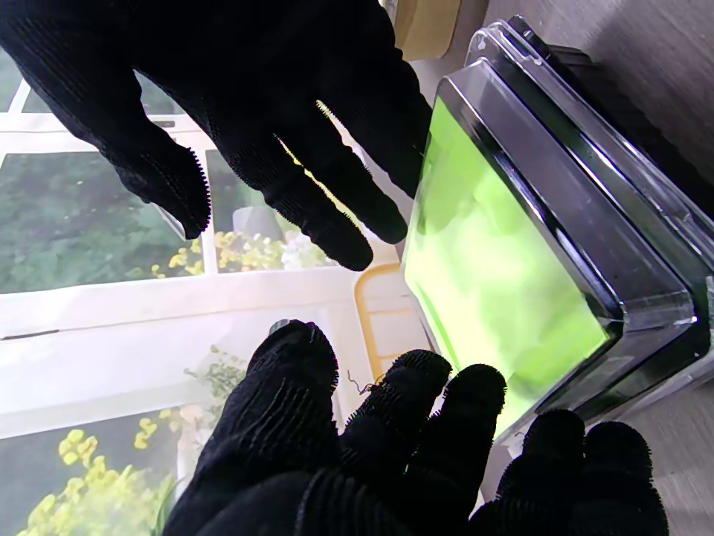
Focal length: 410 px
Input: Say how far the point at (146, 45) is from the point at (481, 46). Answer in inches.
Output: about 4.6 in
Input: Identify the one closer to the camera: the point at (132, 496) or the point at (170, 199).
Output: the point at (170, 199)
Input: what's the real distance the point at (34, 30) to the point at (1, 225)
Answer in inches.
Output: about 15.4 in
Input: Estimate the distance between the camera and the point at (492, 125). Answer in inches.
Output: about 5.4 in
Input: Is distance camera to the point at (34, 30) smaller than 10 in?
Output: yes
Input: Determine the distance from the point at (170, 199) to the point at (492, 125). Answer in inches.
Output: about 4.2 in
